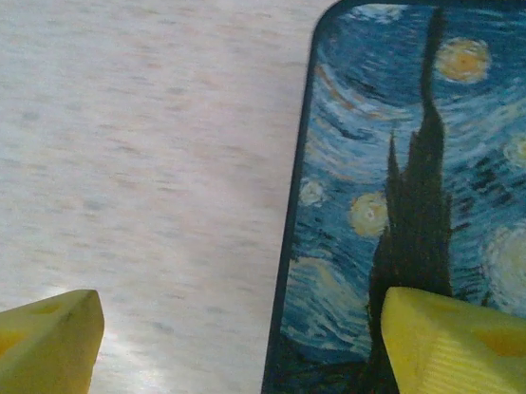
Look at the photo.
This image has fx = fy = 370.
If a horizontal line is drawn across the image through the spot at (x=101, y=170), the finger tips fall below it.
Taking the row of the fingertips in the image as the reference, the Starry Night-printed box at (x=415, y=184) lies above it.
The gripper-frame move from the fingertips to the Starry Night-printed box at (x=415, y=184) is 44 millimeters right, 27 millimeters up and 15 millimeters forward.
